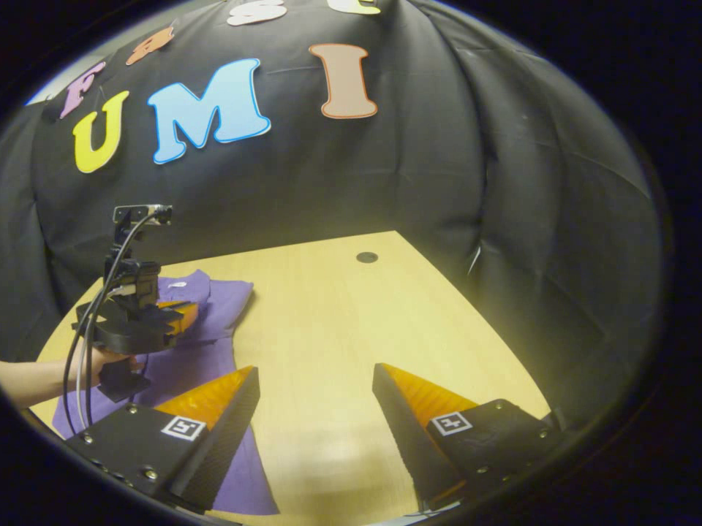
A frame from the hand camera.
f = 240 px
Q: Range to pixel [193, 108]? Give it in centimeters.
A: The distance from the camera to pixel [193, 108] is 36.7 cm.
Q: Range to pixel [500, 288]? Give it in centimeters.
A: The distance from the camera to pixel [500, 288] is 55.7 cm.
Q: Range to pixel [284, 243]? Give it in centimeters.
A: The distance from the camera to pixel [284, 243] is 64.2 cm.
Q: Range to pixel [323, 330]? Give it in centimeters.
A: The distance from the camera to pixel [323, 330] is 34.7 cm.
Q: Range to pixel [225, 334]? Give it in centimeters.
A: The distance from the camera to pixel [225, 334] is 32.0 cm.
Q: Range to pixel [276, 438]? Give it in centimeters.
A: The distance from the camera to pixel [276, 438] is 17.9 cm.
Q: Estimate how far from the lens pixel [411, 193] is. Give it in centimeters.
A: The distance between the lens and pixel [411, 193] is 62.1 cm.
Q: Give the 3D distance separating pixel [276, 438] and pixel [284, 243]. Give it in centimeters.
A: distance from pixel [276, 438] to pixel [284, 243] is roughly 55.4 cm
